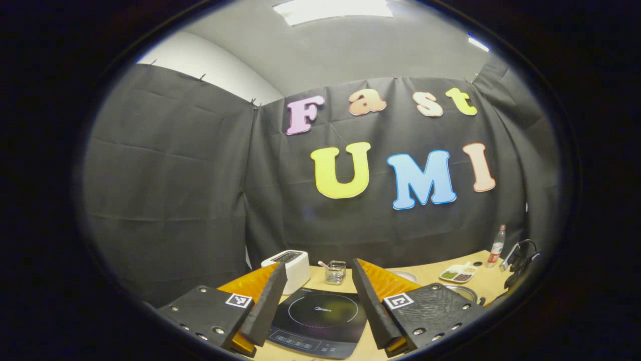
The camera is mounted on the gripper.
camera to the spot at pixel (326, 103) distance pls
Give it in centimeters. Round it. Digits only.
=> 106
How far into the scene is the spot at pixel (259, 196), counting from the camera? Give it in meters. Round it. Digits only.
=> 1.03
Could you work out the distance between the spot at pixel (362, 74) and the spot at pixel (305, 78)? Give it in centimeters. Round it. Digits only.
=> 100
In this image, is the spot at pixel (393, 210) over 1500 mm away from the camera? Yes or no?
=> No.
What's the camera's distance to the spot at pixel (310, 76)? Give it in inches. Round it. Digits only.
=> 86
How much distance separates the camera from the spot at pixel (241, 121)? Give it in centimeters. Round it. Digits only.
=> 117
